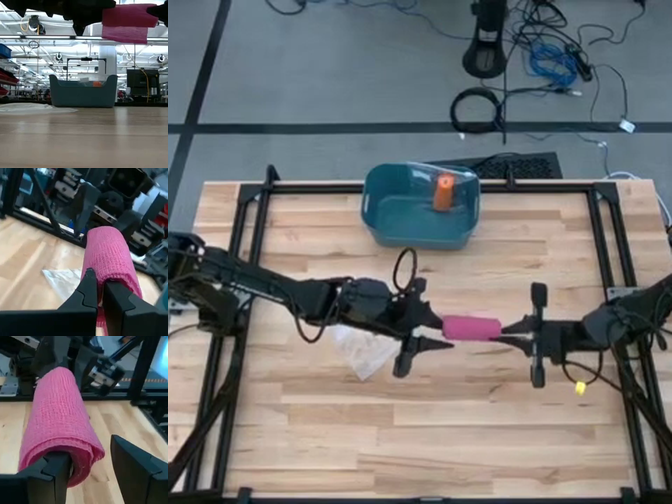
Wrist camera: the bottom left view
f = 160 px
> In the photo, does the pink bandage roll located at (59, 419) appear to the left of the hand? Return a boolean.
True
